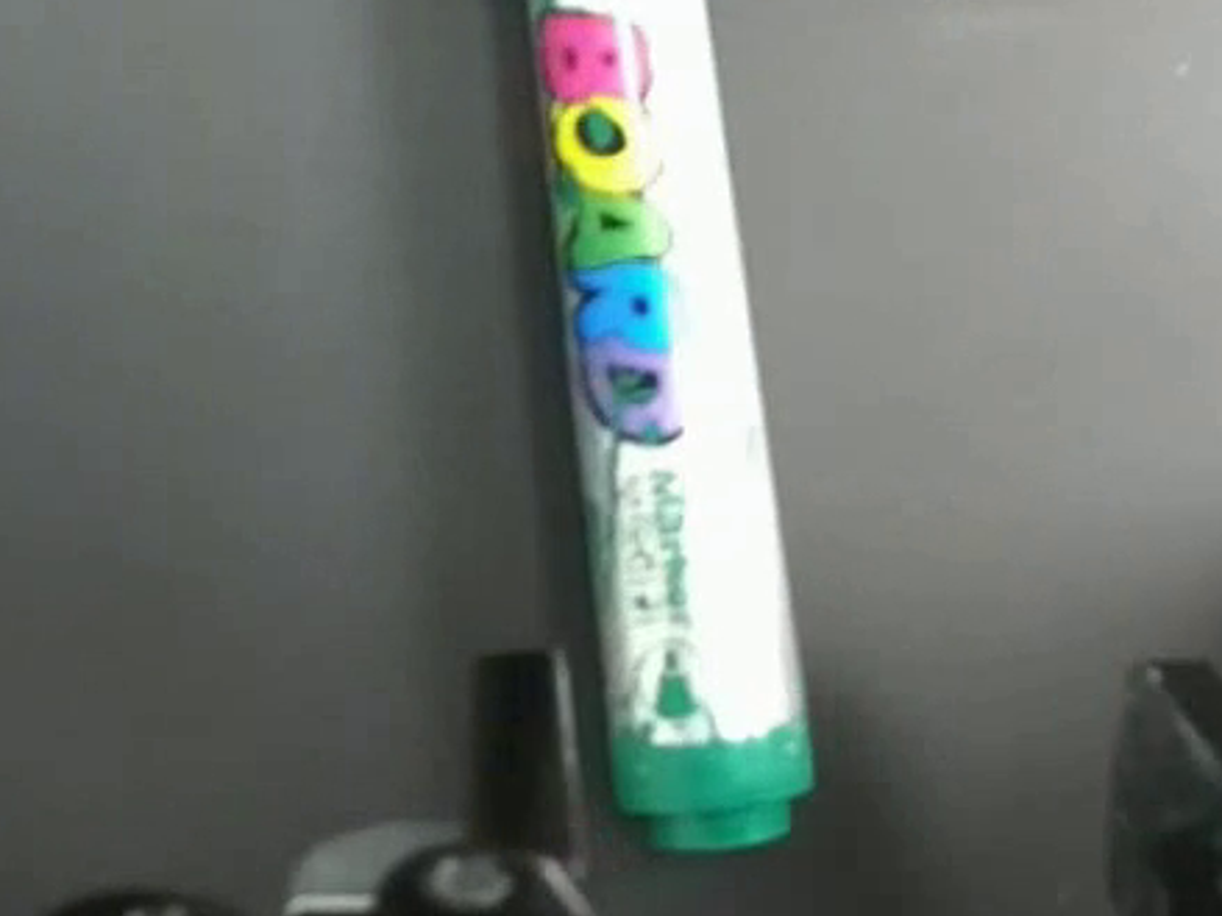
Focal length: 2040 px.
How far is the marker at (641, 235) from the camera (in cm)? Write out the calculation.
Actual size ≈ 1.8 cm
Edge pixels: (554, 245), (736, 225)
Size in pixels = √((736 − 554)² + (245 − 225)²) = 183 px
Distance = focal length × actual size / size in pixels = 2040 × 1.8 / 183 = 20.1 cm
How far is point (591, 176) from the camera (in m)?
0.20
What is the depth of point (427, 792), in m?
0.21
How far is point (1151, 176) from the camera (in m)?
0.22
